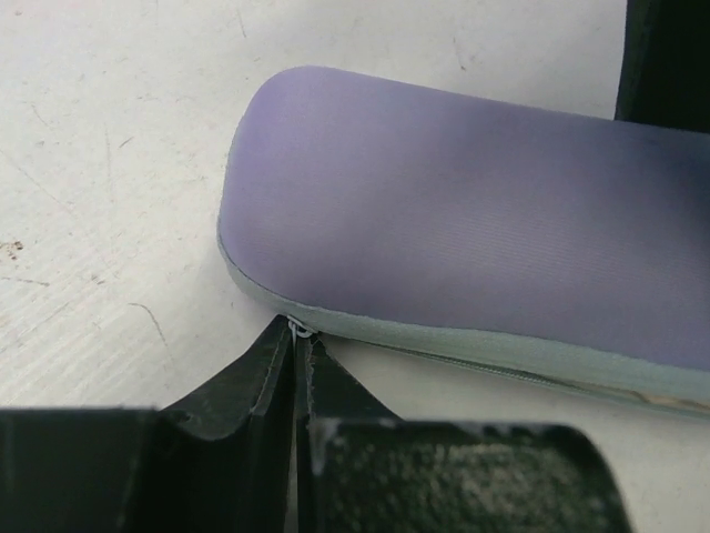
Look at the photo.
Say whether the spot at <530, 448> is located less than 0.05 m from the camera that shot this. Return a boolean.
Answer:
True
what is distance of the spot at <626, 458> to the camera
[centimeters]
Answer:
I'd say 15 cm.
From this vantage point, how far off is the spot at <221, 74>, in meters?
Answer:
Its depth is about 0.20 m.
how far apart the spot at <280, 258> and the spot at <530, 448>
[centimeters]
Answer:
The distance is about 9 cm.
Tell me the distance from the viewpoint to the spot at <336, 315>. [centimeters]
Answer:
The spot at <336, 315> sits about 12 cm away.
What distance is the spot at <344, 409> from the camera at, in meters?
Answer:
The spot at <344, 409> sits about 0.08 m away.
